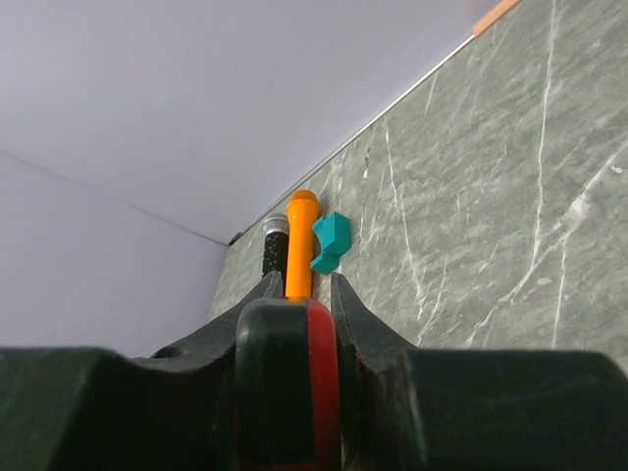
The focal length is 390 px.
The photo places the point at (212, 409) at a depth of six centimetres.
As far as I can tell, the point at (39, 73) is fifty-nine centimetres from the camera.
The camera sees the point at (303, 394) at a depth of eight centimetres.
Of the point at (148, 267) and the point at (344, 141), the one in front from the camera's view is the point at (344, 141).
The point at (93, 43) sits fifty-four centimetres from the camera.
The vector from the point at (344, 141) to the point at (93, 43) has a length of thirty-nine centimetres.
